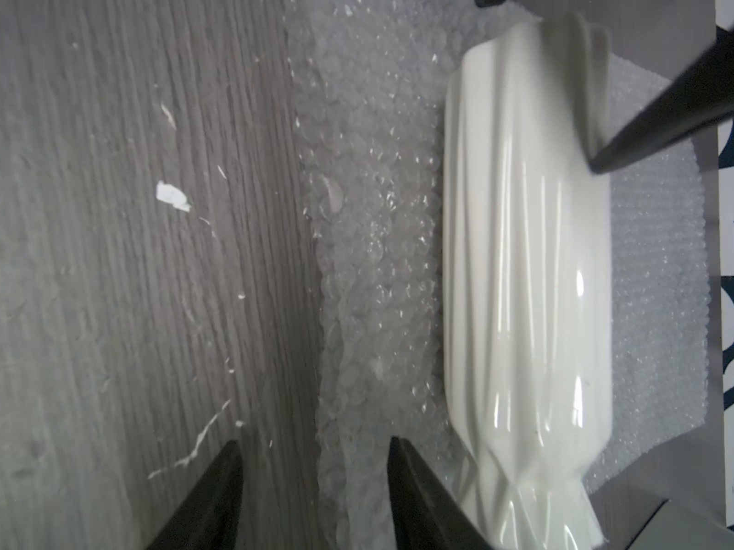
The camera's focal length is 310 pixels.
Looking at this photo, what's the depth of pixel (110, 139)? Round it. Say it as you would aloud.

Eight centimetres.

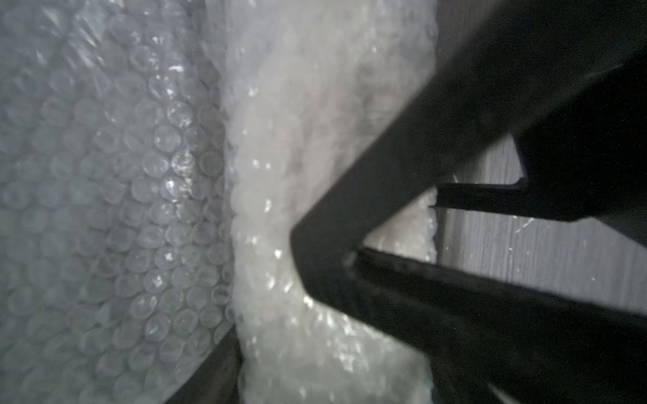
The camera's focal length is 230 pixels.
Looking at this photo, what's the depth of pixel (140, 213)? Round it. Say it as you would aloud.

Nine centimetres.

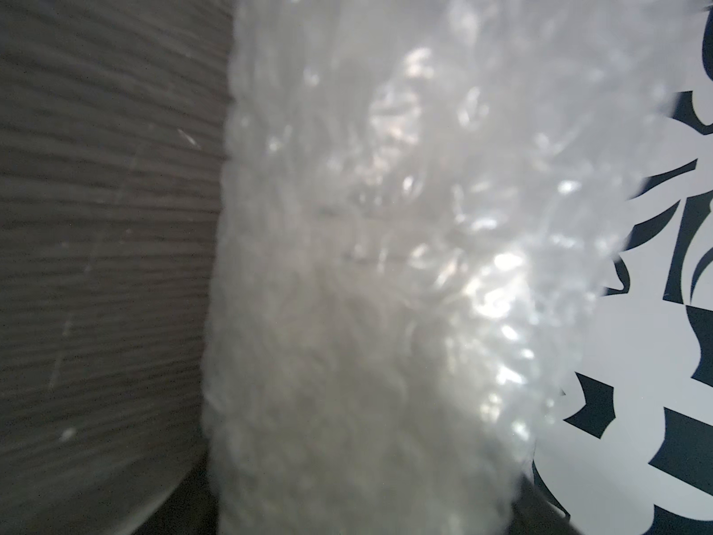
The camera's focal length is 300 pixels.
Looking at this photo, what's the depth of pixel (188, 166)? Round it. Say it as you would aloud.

Seven centimetres.

